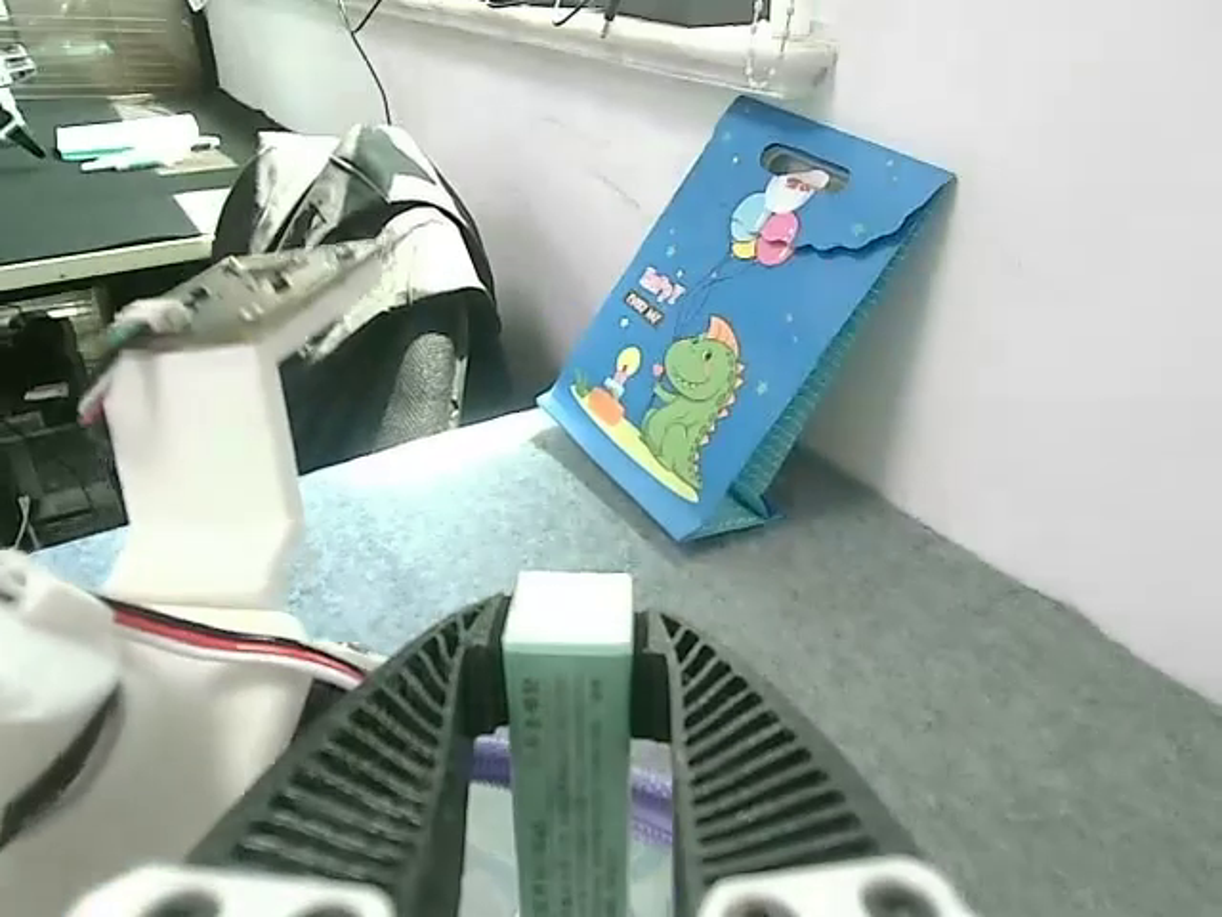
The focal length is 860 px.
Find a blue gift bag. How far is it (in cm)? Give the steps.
Pixel: (697, 373)
Endpoints: (635, 497), (831, 129)
Size in the image = √((831 - 635)² + (497 - 129)²) = 417 px
Actual size ≈ 25.4 cm
Distance from the camera = focal length · actual size / size in the image = 860 · 25.4 / 417 = 52.4 cm
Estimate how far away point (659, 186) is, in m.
0.664
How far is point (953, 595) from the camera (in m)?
0.500
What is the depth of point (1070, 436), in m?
0.459
